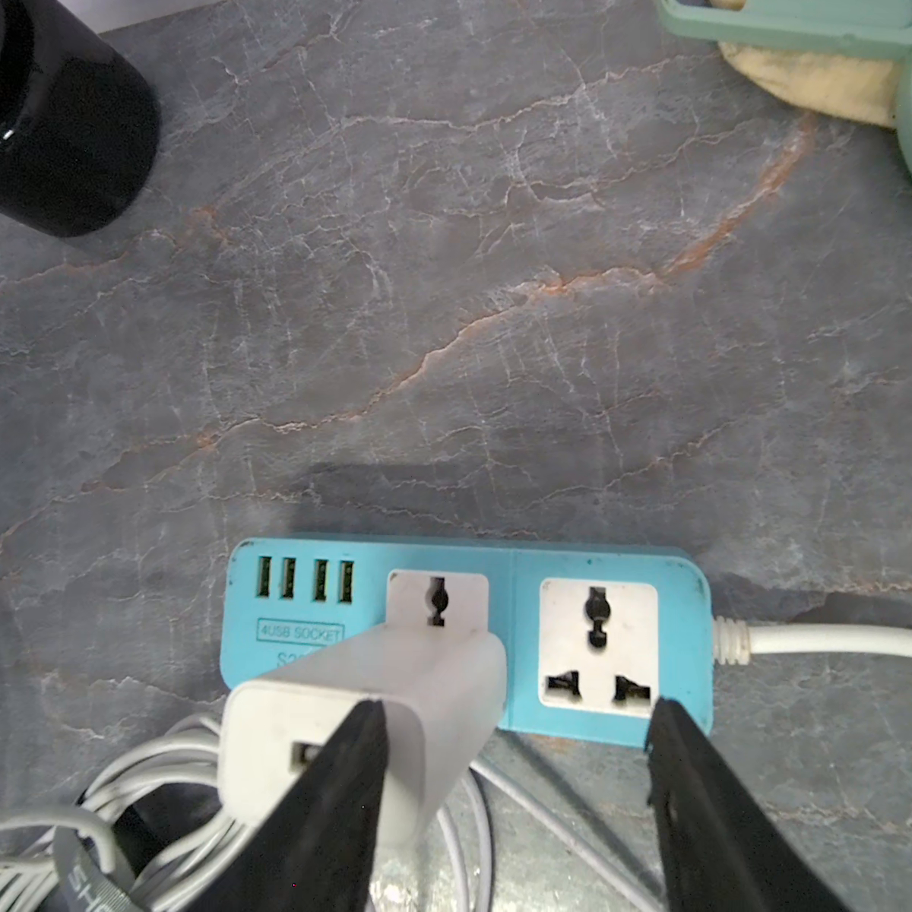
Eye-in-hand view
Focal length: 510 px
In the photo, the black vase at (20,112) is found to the left of the gripper.
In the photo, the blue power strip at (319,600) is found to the left of the gripper.
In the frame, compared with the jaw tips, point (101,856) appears lower.
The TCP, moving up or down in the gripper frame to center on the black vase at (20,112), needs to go 11 centimetres up.
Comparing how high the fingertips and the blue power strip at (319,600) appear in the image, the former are lower.
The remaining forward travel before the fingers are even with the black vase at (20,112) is 18 centimetres.
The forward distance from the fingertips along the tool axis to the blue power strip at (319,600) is 7 centimetres.
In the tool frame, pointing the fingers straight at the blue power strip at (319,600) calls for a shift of 6 centimetres to the left and 3 centimetres down.
